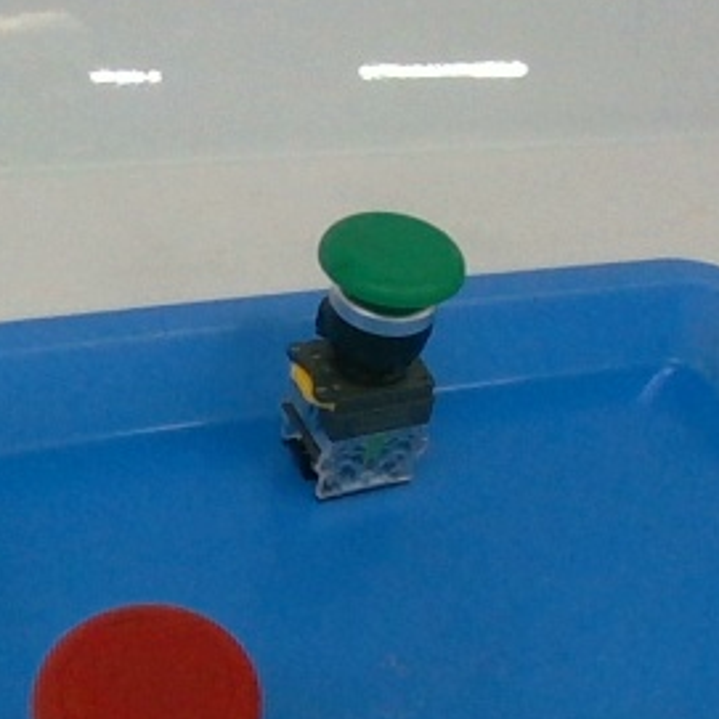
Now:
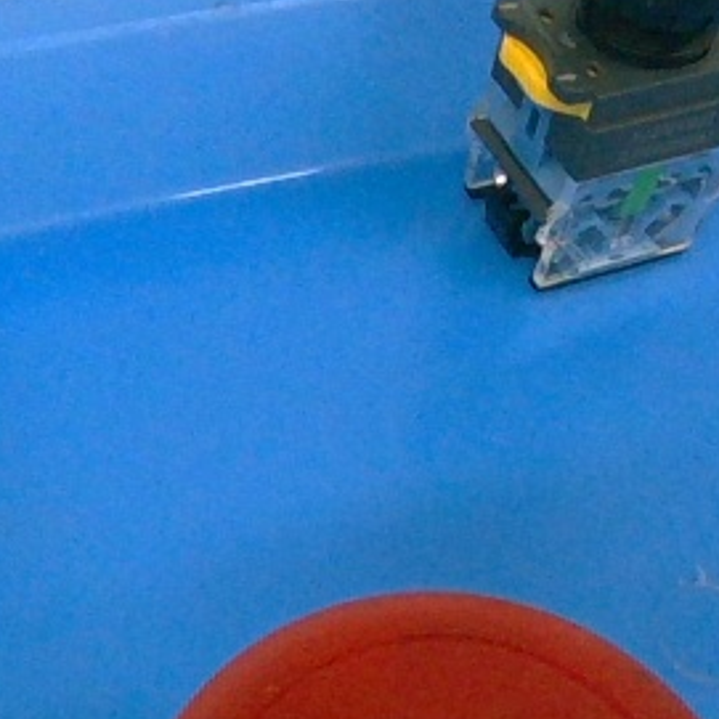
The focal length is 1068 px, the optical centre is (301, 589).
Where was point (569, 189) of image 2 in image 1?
[328, 445]
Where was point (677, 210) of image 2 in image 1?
[400, 458]
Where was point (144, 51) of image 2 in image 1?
[94, 357]
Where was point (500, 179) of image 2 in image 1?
[298, 435]
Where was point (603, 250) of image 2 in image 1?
[356, 478]
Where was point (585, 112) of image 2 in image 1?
[332, 407]
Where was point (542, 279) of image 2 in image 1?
[320, 494]
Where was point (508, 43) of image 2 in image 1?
[294, 367]
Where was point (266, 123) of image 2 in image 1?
[163, 396]
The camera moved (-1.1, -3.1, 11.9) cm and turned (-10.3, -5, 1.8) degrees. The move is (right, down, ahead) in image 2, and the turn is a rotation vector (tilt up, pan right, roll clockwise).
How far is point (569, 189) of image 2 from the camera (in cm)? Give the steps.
In image 1: (328, 445)
Lens distortion: small
With the camera's turn undone = (328, 445) rotated by (10.3, 5, -1.8) degrees = (417, 238)
Disparity in x = 417 − 569 = -152 px
Pixels from centre = 417 − 301 = 116 px
Depth = (focal length × move right − pixels from centre × move ahead) / disparity = (1068 × (-1.1) − 116 × 11.9) / (-152) = (-1174.8 − 1380.4) / (-152) = -2555.2 / (-152) = 16.8 cm
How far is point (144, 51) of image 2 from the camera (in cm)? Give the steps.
In image 1: (94, 357)
Lens distortion: small
With the camera's turn undone = (94, 357) rotated by (10.3, 5, -1.8) degrees = (170, 156)
Disparity in y = 156 − 51 = 105 px
Pixels from centre = 156 − 589 = -433 px
Depth = (focal length × move down − pixels from centre × move ahead) / disparity = (1068 × (-3.1) − (-433) × 11.9) / 105 = (-3310.8 − (-5152.7)) / 105 = 1841.9 / 105 = 17.5 cm
